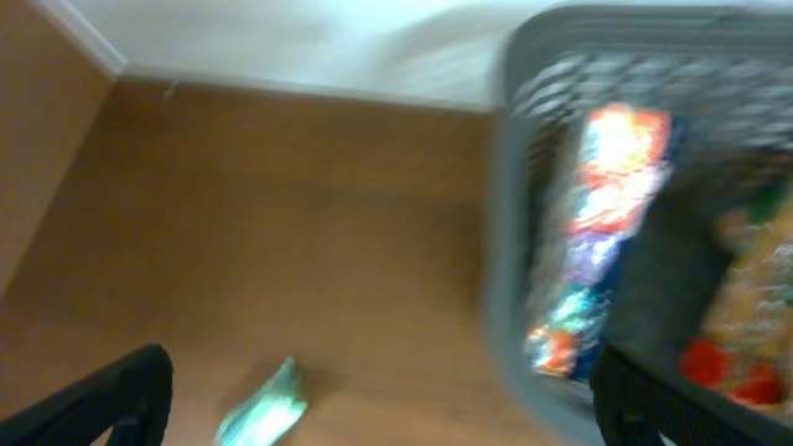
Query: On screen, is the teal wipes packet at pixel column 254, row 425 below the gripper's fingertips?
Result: yes
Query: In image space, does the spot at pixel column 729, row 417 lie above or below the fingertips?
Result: below
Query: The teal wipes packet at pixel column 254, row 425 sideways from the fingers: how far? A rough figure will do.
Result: left by 6 inches
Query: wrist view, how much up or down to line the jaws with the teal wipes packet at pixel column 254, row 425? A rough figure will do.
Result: down by 12 inches
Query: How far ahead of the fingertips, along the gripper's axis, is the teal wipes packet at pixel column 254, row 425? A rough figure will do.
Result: approximately 9 inches
